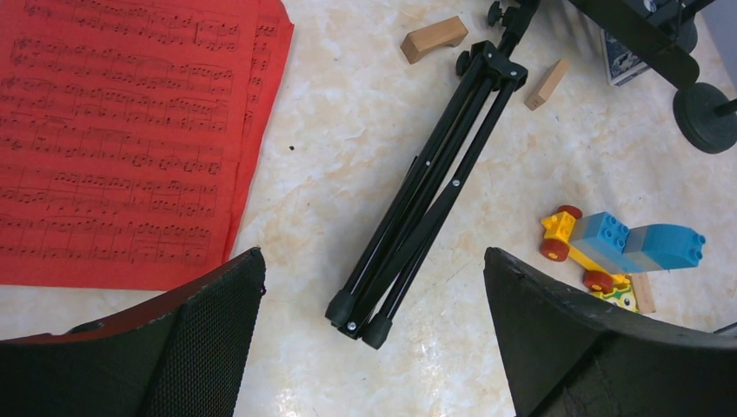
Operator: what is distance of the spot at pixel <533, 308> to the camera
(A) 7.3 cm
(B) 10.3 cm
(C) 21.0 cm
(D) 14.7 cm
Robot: B
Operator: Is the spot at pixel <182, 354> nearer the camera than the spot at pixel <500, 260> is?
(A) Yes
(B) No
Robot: A
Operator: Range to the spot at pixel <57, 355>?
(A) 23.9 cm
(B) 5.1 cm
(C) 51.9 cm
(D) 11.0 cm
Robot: B
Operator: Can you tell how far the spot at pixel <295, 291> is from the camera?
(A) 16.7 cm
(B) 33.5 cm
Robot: B
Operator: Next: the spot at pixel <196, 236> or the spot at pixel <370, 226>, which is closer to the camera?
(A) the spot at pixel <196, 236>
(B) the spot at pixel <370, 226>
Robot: A
